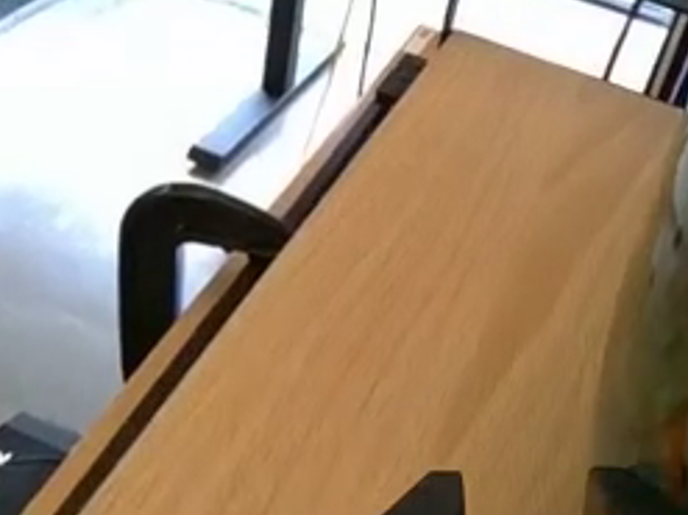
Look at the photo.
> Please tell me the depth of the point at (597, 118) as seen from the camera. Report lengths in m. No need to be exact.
0.3 metres
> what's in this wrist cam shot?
A close, tilted view of a light wood surface over a bright floor, with dark gripper tips poking in at the bottom edge.
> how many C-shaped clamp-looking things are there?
Just one
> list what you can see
A wooden tabletop, a black curved clamp-like piece on its edge, a dark metal leg or stand, a pale shiny floor, a blurry pale object at the right and dark gripper tips.
